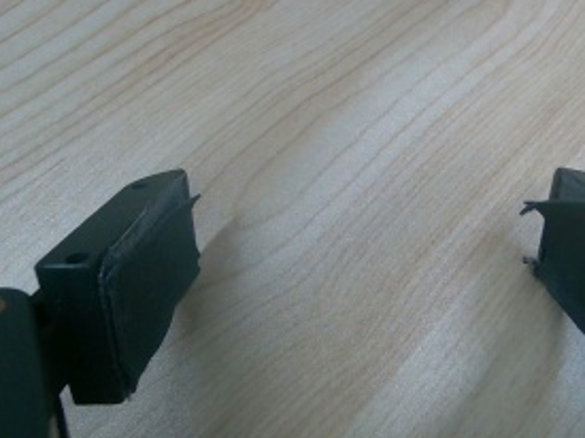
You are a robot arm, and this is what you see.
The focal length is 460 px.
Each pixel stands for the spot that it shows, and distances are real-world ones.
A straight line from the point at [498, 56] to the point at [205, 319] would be 4.1 inches long.
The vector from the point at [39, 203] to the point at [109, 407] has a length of 2.1 inches.
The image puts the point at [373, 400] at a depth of 3.7 inches.
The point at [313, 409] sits 3.7 inches from the camera.
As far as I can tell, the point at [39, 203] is 4.6 inches from the camera.
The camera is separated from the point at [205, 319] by 4.1 inches.
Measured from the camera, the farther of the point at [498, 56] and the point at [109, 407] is the point at [498, 56].
